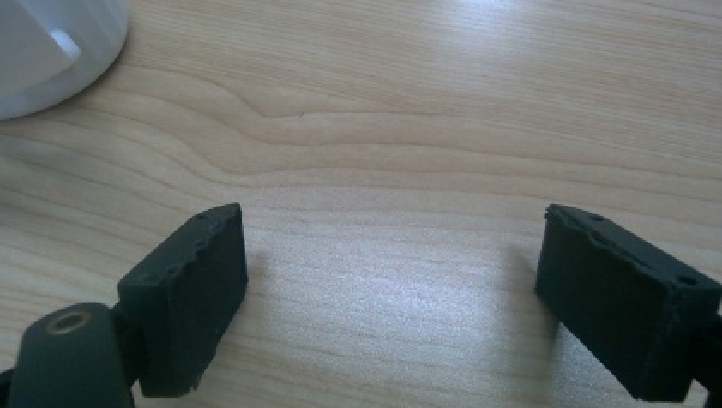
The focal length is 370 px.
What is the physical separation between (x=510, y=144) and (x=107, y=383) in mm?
123

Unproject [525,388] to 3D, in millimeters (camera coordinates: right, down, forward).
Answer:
(41, 46, 92)

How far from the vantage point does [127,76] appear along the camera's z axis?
5.54 inches

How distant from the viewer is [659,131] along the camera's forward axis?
130mm

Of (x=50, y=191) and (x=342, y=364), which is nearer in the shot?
(x=342, y=364)

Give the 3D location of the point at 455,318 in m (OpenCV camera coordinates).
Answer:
(0.025, 0.031, 0.100)

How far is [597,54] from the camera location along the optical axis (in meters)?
0.15

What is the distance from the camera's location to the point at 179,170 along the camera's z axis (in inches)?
4.77

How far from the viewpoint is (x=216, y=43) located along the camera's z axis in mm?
149

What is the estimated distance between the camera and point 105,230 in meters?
0.11

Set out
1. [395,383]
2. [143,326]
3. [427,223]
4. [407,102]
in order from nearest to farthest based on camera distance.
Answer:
[143,326] → [395,383] → [427,223] → [407,102]

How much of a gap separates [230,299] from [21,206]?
8.4cm

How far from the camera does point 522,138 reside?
0.13 metres

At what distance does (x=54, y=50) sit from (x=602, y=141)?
0.564 ft

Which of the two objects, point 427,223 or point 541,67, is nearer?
point 427,223

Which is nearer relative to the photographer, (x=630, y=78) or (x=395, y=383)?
(x=395, y=383)

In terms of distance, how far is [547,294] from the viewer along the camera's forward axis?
9.6cm

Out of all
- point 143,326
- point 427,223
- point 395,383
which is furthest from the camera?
point 427,223

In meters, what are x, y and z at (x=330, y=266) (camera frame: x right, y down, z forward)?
(-0.009, 0.018, 0.106)

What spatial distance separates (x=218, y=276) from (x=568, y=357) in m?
0.09

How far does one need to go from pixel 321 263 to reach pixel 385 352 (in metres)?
0.03

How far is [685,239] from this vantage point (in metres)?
0.11

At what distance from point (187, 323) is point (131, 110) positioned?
100 millimetres
